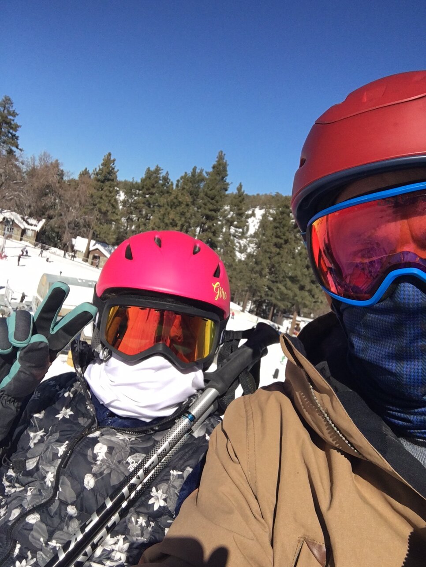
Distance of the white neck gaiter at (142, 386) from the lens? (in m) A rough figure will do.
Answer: That's 0.57 metres.
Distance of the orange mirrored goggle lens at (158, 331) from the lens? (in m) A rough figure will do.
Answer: That's 0.61 metres.
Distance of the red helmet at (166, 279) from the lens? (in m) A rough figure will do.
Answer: That's 0.61 metres.
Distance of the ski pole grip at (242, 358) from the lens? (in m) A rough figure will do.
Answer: That's 0.61 metres.
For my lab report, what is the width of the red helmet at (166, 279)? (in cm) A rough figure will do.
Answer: Something like 20 centimetres.
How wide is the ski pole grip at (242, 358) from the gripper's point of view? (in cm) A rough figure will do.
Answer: About 3 centimetres.
